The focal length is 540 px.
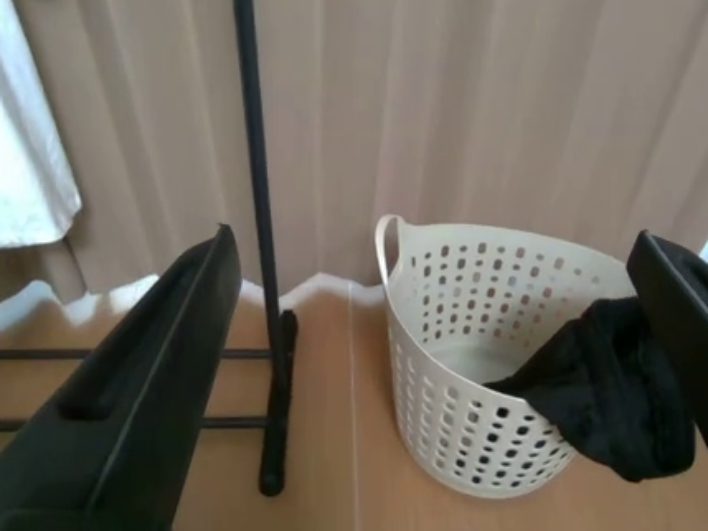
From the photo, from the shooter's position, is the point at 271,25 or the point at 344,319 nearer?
the point at 271,25

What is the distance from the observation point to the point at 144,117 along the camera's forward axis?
0.940 meters

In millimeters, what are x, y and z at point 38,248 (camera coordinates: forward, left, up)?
(1095, 620, 33)

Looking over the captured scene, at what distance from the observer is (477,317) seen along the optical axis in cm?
104.7

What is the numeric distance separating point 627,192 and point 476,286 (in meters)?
0.436

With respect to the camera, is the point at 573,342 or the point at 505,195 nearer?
the point at 573,342

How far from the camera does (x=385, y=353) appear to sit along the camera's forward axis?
3.677 feet

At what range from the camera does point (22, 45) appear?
75.4 centimetres

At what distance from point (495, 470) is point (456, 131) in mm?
609

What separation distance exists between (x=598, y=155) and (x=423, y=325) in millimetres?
503

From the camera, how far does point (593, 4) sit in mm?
854

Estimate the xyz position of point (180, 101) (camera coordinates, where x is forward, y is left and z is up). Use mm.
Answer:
(974, 304, 291)

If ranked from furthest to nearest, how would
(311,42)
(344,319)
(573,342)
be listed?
(344,319)
(311,42)
(573,342)

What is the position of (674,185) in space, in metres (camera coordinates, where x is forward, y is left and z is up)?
(1.110, -0.704, 0.176)

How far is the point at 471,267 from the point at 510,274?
0.077 meters

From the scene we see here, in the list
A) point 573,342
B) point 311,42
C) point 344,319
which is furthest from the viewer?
point 344,319

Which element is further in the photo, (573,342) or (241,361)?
(241,361)

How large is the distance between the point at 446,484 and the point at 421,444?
0.095 meters

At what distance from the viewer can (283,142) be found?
3.320 feet

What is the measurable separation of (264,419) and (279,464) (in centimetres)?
9.5

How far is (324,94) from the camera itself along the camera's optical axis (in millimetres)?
992

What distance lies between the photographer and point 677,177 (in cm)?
109.7

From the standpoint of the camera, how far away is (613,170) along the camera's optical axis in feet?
3.552
